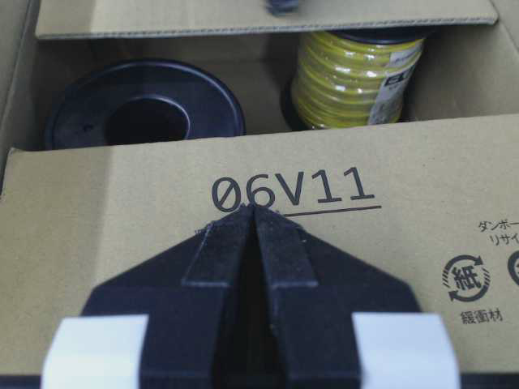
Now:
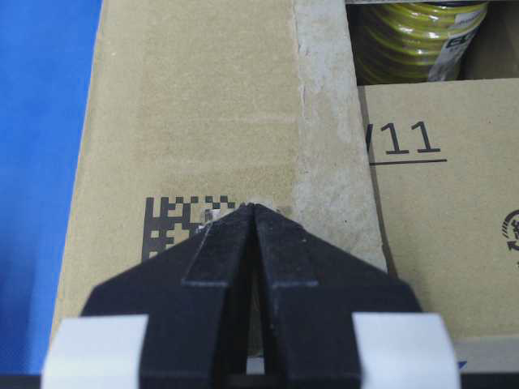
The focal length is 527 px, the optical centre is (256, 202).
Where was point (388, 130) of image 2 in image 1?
[319, 177]
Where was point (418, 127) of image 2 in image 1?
[351, 173]
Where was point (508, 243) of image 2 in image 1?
[450, 293]
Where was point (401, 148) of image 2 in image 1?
[333, 196]
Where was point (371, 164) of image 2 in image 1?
[301, 213]
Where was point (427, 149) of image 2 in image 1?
[361, 196]
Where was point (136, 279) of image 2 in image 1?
on the gripper
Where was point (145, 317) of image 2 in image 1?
on the gripper
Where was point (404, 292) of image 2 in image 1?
on the gripper
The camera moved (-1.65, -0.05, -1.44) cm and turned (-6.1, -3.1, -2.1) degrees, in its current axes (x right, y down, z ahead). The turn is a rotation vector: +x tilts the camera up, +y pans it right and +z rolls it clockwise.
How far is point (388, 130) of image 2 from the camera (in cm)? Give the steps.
Same point in image 1: (319, 177)
Lens distortion: small
With the camera's turn undone = (319, 177) rotated by (6.1, 3.1, 2.1) degrees = (351, 123)
Disparity in x = 351 − 388 = -37 px
Pixels from centre = 351 − 256 = 95 px
Depth = (focal length × move right − pixels from centre × move ahead) ÷ disparity = (527 × (-1.65) − 95 × (-1.44)) ÷ (-37) = (-869.55 − (-136.8)) ÷ (-37) = -732.75 ÷ (-37) = 19.8 cm
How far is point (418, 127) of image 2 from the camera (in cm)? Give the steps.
Same point in image 1: (351, 173)
Lens distortion: small
With the camera's turn undone = (351, 173) rotated by (6.1, 3.1, 2.1) degrees = (384, 120)
Disparity in x = 384 − 418 = -34 px
Pixels from centre = 384 − 256 = 128 px
Depth = (focal length × move right − pixels from centre × move ahead) ÷ disparity = (527 × (-1.65) − 128 × (-1.44)) ÷ (-34) = (-869.55 − (-184.32)) ÷ (-34) = -685.23 ÷ (-34) = 20.2 cm
